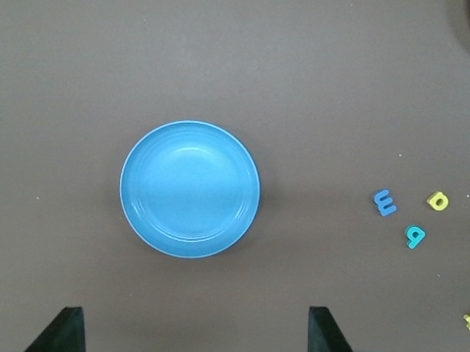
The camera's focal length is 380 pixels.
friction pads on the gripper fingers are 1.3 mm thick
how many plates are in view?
just one

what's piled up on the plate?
Nothing's piled on it, the plate is empty.

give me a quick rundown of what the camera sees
A round plate sits left of centre on a plain grey-brown surface, with some small colourful letter-shaped pieces off to the right. Two dark gripper fingers poke in at the bottom edge. The rest of the surface is mostly clear apart from a few tiny specks.

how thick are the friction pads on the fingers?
The pads are 1.3 mm thick.

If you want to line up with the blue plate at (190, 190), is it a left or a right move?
left

